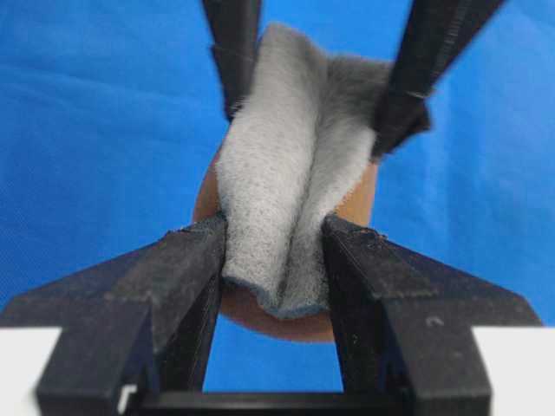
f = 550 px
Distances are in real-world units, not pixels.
What distance separates pixel (495, 190) from pixel (427, 374)? Roughly is fine.

27 centimetres

What distance separates pixel (143, 23) from pixel (100, 304)? Roughly is fine.

28 centimetres

What distance separates pixel (191, 296) from pixel (349, 256)? Roughly is fine.

3 centimetres

Depth reading at pixel (349, 256)? Roughly is fine.

12 centimetres

I need to know which of pixel (100, 304) and pixel (143, 23) is farther from the camera.

pixel (143, 23)

Pick the farther one: pixel (191, 72) or pixel (427, 374).

pixel (191, 72)

Along the viewing direction, how far away is pixel (495, 190)? Roughly is fine.

32 centimetres

